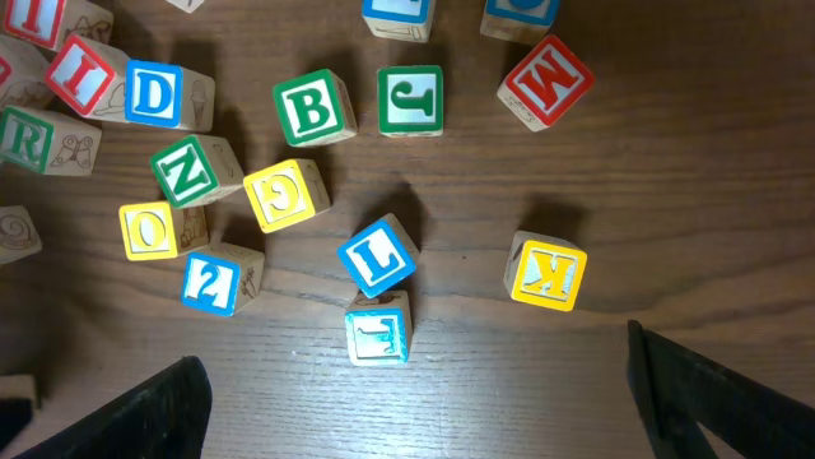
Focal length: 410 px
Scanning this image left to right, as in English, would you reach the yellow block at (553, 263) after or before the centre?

After

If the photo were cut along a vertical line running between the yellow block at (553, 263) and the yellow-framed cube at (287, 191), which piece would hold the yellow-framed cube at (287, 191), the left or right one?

Left

